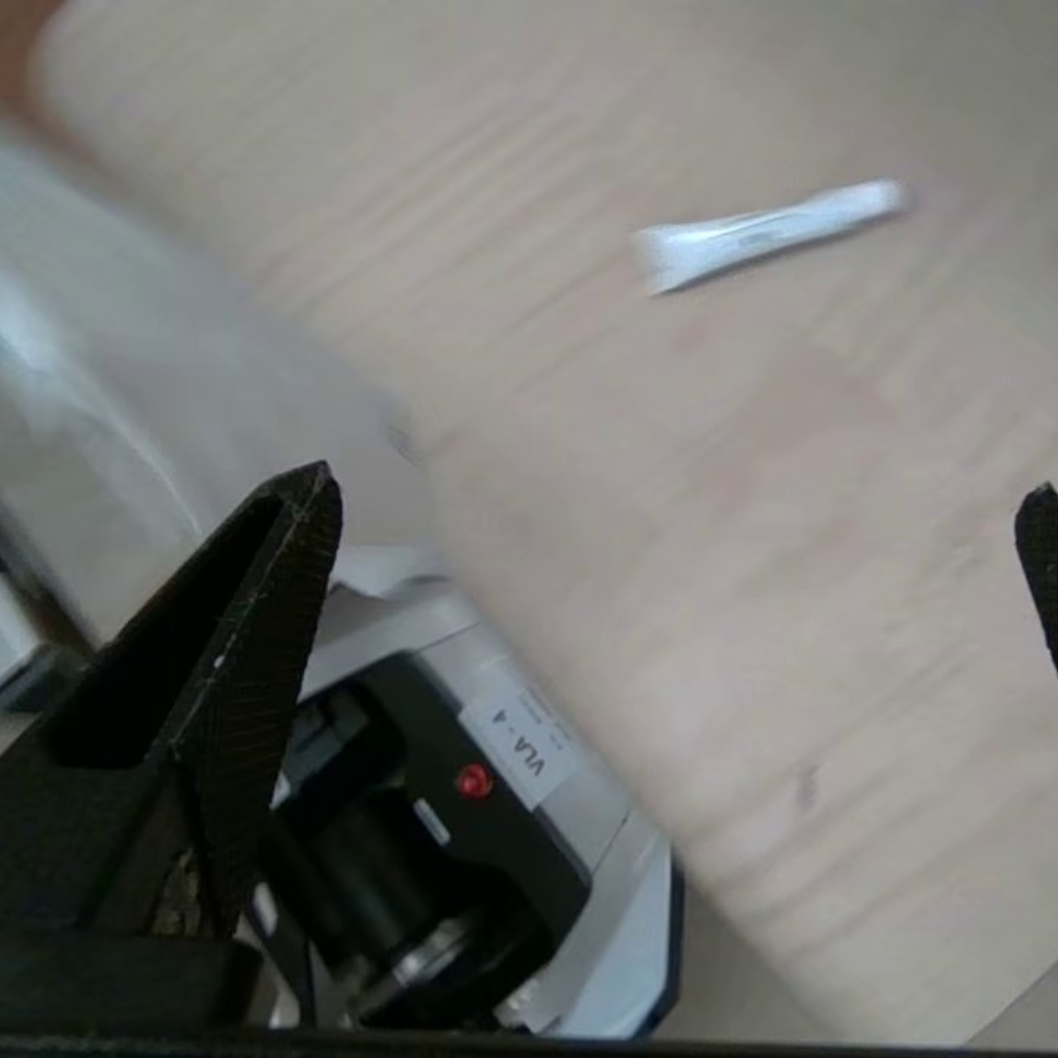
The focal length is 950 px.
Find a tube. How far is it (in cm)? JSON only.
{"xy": [767, 232], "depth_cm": 28.2}
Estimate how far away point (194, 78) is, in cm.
35.8
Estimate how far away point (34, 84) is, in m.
0.38
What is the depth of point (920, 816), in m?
0.24
